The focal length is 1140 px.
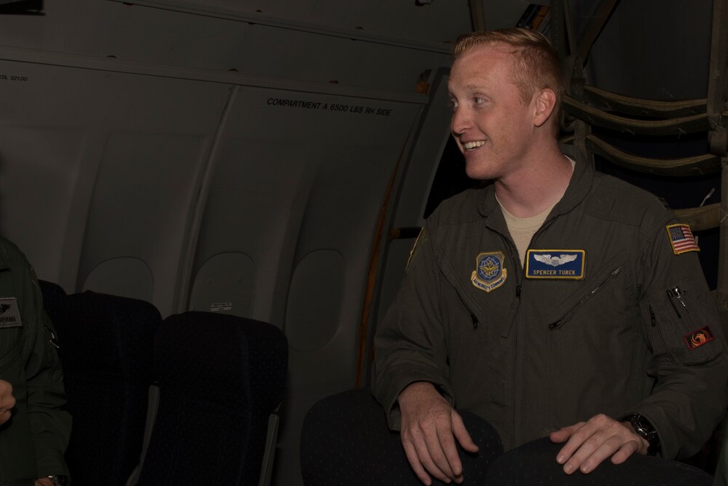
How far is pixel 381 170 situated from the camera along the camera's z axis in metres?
5.94

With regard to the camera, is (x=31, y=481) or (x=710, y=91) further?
(x=710, y=91)

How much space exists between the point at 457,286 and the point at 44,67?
239cm

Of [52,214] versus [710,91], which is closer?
[710,91]

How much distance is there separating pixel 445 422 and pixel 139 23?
2.84m

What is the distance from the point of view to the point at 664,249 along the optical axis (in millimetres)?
2700

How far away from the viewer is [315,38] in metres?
5.12

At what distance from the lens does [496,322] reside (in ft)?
9.09

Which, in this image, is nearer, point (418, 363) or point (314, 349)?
point (418, 363)

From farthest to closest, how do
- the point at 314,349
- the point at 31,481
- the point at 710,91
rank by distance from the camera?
the point at 314,349, the point at 710,91, the point at 31,481

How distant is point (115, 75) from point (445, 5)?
154 centimetres

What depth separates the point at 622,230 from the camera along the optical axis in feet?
8.91

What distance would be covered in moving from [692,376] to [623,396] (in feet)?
0.76

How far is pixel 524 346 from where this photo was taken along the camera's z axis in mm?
2730

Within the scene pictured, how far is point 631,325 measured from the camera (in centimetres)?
275

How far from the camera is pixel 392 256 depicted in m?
6.21

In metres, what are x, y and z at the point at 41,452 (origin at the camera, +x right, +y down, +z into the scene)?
(-0.90, 0.59, 3.24)

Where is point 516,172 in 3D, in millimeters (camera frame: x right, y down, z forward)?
(374, -173, 2772)

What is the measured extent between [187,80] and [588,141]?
1.71 metres

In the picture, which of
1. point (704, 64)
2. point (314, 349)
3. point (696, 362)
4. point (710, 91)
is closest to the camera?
point (696, 362)

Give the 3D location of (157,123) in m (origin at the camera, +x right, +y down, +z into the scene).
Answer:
(-0.87, -0.51, 4.99)

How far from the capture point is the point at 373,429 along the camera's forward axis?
2.57 metres

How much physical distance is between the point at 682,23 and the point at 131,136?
2433 millimetres
